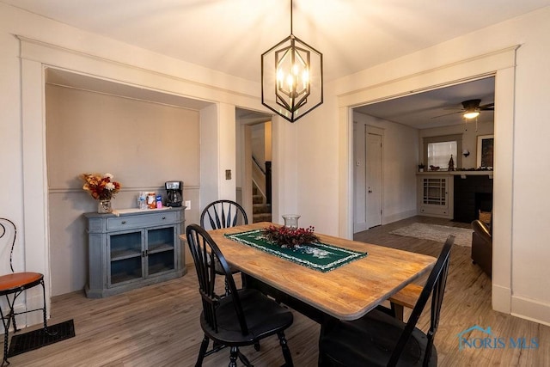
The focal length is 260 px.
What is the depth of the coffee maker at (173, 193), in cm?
327.5
